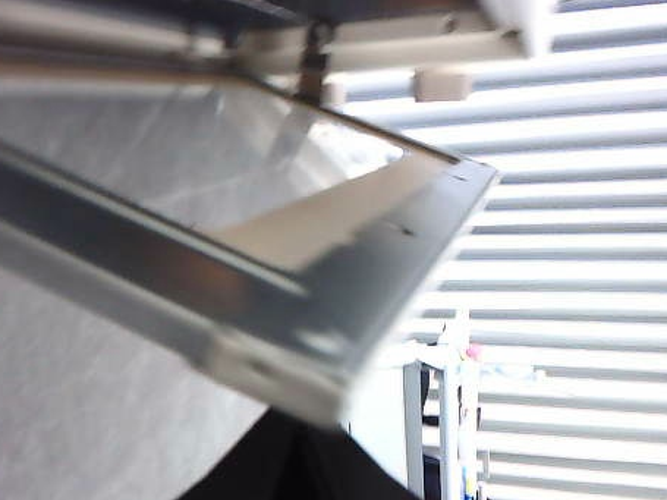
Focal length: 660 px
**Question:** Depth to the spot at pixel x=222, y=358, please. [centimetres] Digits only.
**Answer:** 10.3

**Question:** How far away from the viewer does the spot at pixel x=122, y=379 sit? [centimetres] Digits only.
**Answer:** 34.4

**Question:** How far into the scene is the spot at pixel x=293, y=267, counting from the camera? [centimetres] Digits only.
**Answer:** 12.9

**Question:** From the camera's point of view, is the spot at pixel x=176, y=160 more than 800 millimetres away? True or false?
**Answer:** False

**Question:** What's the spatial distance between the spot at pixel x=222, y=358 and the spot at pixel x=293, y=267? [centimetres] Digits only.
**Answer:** 3.1

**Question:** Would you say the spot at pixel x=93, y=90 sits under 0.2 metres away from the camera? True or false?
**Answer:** False

